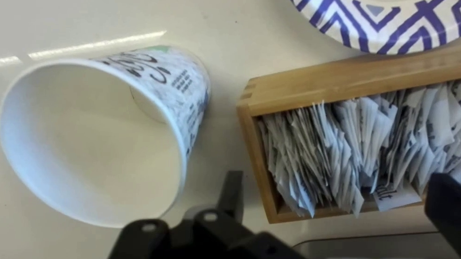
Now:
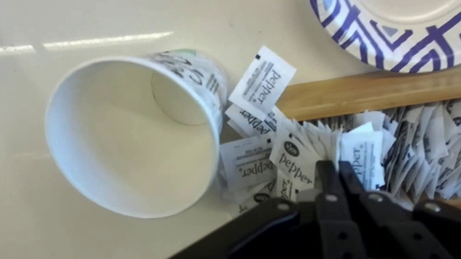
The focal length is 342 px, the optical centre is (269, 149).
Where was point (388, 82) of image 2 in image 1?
[376, 66]
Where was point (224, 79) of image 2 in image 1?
[202, 74]
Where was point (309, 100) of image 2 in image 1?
[289, 91]
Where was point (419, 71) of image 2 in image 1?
[409, 51]
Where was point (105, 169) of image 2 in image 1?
[75, 179]
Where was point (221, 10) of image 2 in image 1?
[193, 2]
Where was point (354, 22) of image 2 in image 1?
[333, 3]
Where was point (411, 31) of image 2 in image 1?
[398, 9]
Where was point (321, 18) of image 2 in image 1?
[295, 2]
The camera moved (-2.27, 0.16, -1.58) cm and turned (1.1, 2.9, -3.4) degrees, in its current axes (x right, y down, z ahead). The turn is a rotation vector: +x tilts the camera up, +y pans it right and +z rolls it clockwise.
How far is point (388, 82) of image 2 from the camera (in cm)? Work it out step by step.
Same point in image 1: (376, 66)
Lens distortion: small
Without the rotation = (376, 66) rotated by (-1.1, -2.9, 3.4) degrees = (361, 80)
Parallax in x = 361 - 388 = -27 px
Pixels from centre = 361 - 269 = 92 px
Depth = (focal length * move right - pixels from centre * move ahead) / parallax = (342 * (-2.27) - 92 * (-1.58)) / (-27) = (-776.34 - (-145.36)) / (-27) = -630.98 / (-27) = 23.4 cm
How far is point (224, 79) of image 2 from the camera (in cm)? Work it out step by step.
Same point in image 1: (202, 74)
Lens distortion: small
Without the rotation = (202, 74) rotated by (-1.1, -2.9, 3.4) degrees = (189, 76)
Parallax in x = 189 - 224 = -35 px
Pixels from centre = 189 - 269 = -80 px
Depth = (focal length * move right - pixels from centre * move ahead) / parallax = (342 * (-2.27) - (-80) * (-1.58)) / (-35) = (-776.34 - 126.4) / (-35) = -902.74 / (-35) = 25.8 cm
